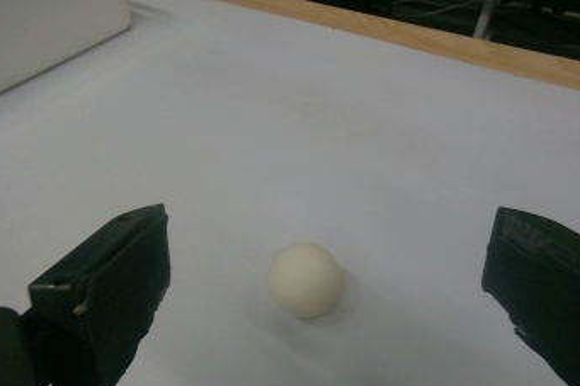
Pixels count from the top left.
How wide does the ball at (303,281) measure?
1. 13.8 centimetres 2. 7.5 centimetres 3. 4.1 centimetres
3.
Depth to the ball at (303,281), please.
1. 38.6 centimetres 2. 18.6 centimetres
2.
